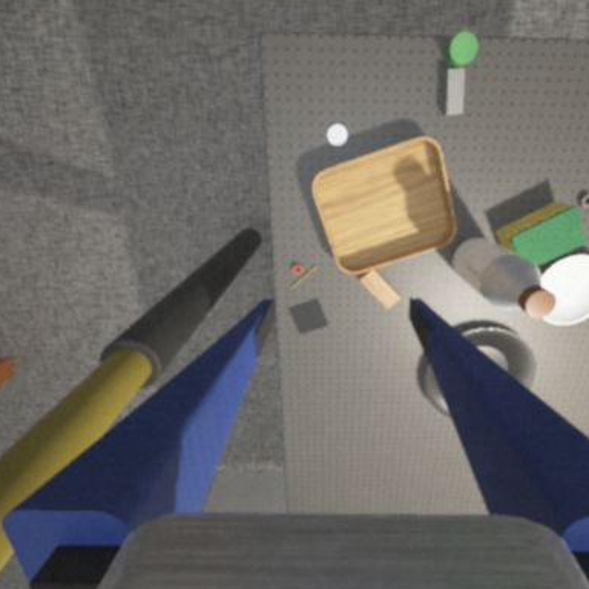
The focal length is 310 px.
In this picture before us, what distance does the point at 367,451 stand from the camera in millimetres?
583

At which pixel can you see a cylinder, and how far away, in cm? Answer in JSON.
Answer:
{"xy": [460, 49], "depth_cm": 29.9}

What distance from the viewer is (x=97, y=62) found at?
105.9 cm

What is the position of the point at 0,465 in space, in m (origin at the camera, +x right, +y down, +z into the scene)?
(-0.245, 0.146, 0.332)

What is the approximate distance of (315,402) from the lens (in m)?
0.549

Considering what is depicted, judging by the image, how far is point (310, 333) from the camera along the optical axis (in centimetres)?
49.4

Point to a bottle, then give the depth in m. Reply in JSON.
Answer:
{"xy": [502, 276], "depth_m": 0.300}

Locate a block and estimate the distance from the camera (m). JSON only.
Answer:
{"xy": [379, 287], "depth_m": 0.430}

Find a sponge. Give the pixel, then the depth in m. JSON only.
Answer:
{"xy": [543, 233], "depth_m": 0.348}

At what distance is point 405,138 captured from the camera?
361mm

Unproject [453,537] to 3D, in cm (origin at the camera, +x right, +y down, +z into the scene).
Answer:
(2.1, 3.0, 3.8)

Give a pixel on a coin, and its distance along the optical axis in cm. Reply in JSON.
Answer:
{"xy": [336, 134], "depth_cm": 36.9}

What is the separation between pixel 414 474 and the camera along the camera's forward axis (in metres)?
0.596

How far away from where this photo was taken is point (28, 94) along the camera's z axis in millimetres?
1132

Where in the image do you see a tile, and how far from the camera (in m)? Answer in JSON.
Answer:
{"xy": [309, 316], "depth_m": 0.480}

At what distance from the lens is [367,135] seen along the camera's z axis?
36.7 centimetres
